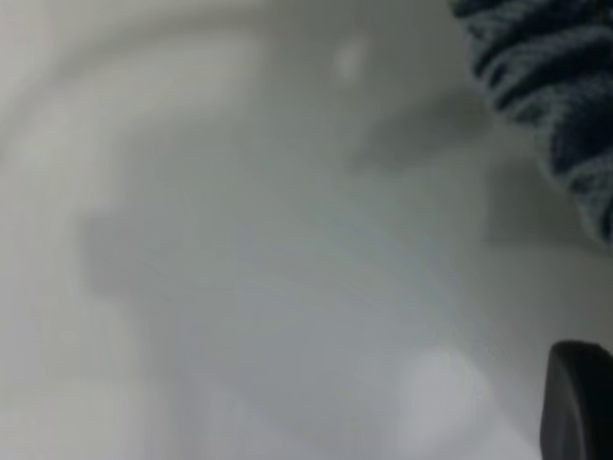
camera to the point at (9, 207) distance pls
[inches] around 6.4 inches
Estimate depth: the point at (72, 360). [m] around 0.171 meters
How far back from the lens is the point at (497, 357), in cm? around 17.6 centimeters
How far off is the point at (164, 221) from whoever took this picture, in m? around 0.165 meters
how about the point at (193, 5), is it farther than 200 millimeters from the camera no
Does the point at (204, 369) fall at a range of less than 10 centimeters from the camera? no
